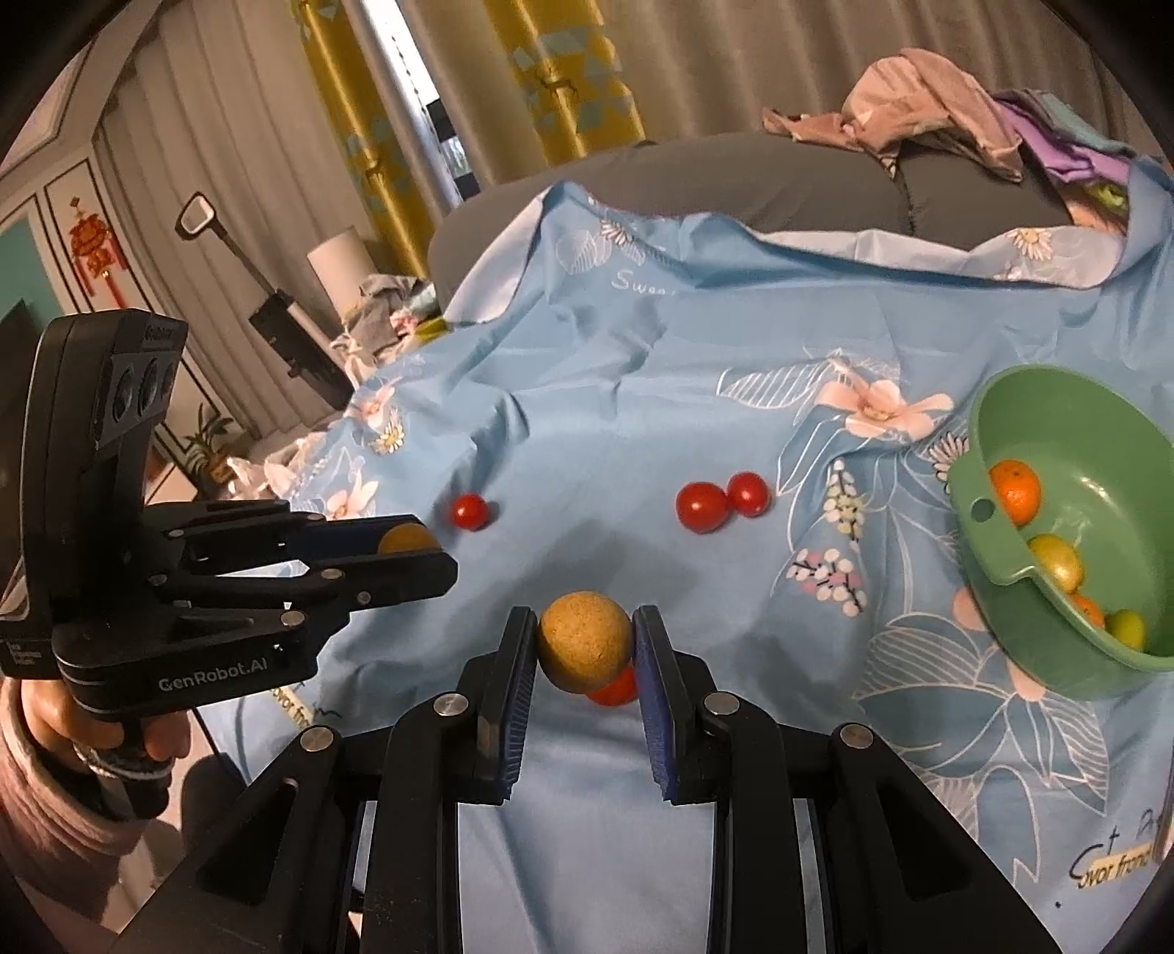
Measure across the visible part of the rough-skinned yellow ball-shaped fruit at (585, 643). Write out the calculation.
True span ~ 2.6 cm
Opposite edges: (585, 591), (585, 693)
Span in the image = 693 - 591 = 102 px
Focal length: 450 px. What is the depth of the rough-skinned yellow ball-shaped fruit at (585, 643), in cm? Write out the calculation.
Distance = focal length * true span / span in the image = 450 * 2.6 / 102 = 11.5 cm
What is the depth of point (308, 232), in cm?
107.3
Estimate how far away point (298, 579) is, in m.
0.115
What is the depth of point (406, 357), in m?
0.645
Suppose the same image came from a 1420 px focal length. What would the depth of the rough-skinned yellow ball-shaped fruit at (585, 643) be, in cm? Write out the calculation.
Distance = focal length * true span / span in the image = 1420 * 2.6 / 102 = 36.2 cm
